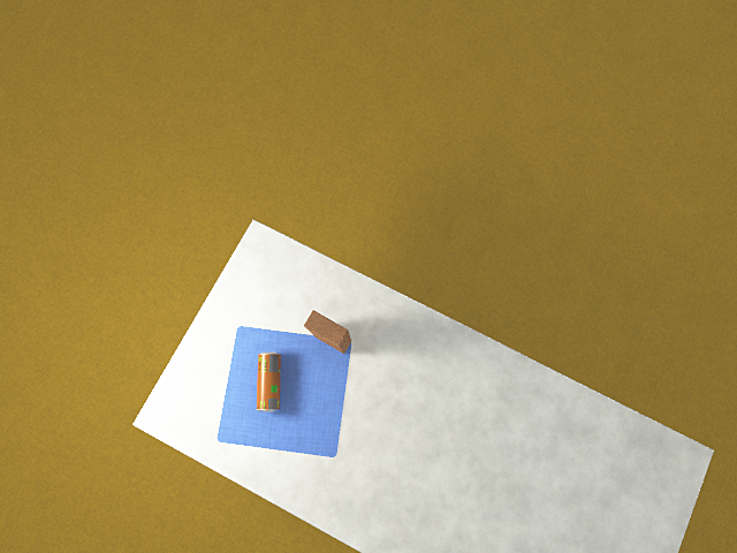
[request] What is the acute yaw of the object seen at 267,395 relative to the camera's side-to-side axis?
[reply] roughly 89°
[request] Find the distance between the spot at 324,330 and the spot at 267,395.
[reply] roughly 27.0 cm
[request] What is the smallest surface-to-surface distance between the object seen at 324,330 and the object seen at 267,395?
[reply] roughly 8.9 cm
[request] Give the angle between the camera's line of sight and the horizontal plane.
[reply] roughly 78°
